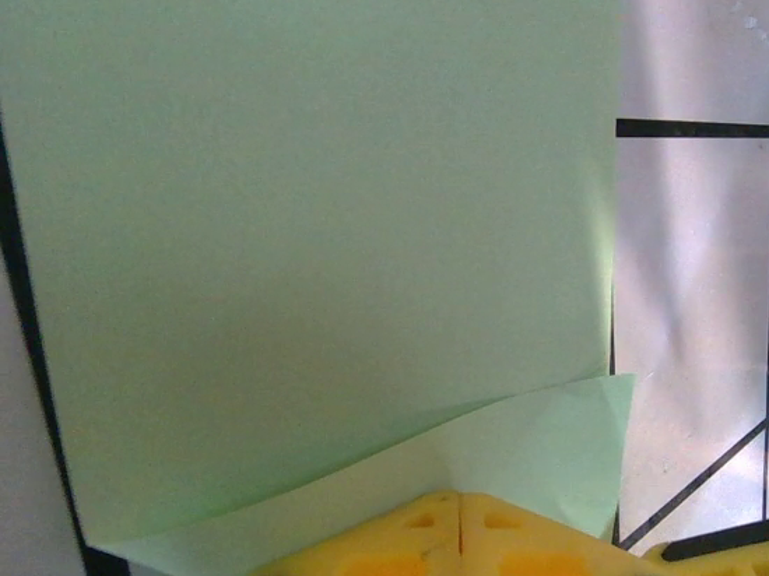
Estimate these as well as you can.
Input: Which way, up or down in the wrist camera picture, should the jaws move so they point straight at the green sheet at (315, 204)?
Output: Up, in its own frame.
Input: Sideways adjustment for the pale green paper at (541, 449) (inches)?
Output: 0.7 in to the right or so.
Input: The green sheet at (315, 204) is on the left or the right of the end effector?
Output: Left!
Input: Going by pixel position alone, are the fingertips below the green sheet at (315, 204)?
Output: Yes.
